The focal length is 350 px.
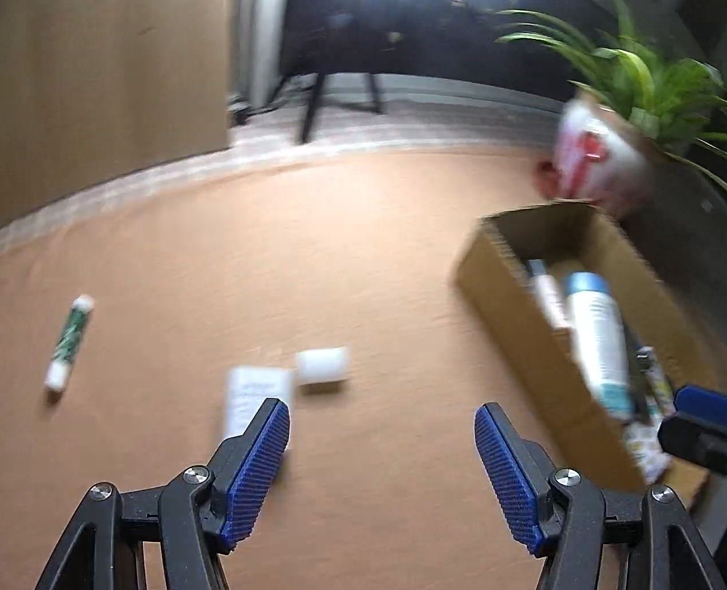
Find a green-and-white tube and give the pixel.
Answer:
(70, 342)

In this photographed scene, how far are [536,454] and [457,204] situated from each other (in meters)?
0.303

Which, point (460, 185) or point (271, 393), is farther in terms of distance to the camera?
point (460, 185)

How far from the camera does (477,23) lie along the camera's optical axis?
0.461 m

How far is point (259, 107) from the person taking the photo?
0.415 meters

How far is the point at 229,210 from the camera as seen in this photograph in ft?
0.955

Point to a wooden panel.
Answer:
[65, 70]

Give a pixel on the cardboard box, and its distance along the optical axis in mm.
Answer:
(529, 322), 211 mm

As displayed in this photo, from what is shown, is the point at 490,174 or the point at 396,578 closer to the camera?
the point at 396,578

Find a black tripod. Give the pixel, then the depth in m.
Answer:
(317, 98), 0.350 m

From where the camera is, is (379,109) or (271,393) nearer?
(271,393)

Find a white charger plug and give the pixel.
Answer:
(254,399)

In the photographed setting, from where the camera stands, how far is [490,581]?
15.2cm

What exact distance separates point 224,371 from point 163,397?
4.5cm

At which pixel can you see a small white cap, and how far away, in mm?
[323,365], 212 mm

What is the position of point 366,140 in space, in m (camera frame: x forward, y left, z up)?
(0.399, -0.001, 0.187)

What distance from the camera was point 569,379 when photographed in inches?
7.35

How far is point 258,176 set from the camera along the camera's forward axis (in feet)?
1.060

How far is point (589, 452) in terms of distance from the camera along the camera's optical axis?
17.8cm

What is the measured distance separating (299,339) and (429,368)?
0.091m

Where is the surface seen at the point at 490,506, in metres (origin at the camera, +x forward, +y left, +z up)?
(0.183, -0.079, -0.133)

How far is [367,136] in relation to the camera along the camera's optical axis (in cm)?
40.4

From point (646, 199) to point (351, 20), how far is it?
0.392 meters
